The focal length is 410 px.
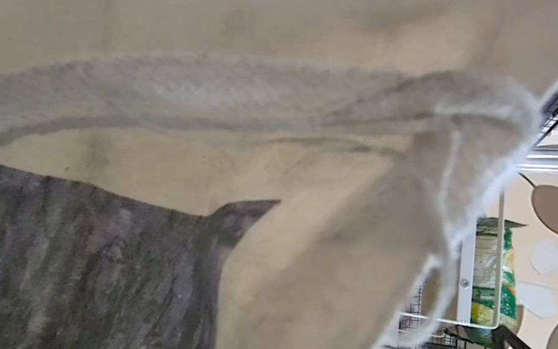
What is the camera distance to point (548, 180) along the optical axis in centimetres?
93.2

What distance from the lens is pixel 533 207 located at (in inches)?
36.00

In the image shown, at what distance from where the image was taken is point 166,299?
13.6cm

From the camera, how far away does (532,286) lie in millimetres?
859

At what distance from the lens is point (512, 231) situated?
0.900m

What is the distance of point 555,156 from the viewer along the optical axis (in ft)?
3.020

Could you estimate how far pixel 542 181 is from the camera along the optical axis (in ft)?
3.056
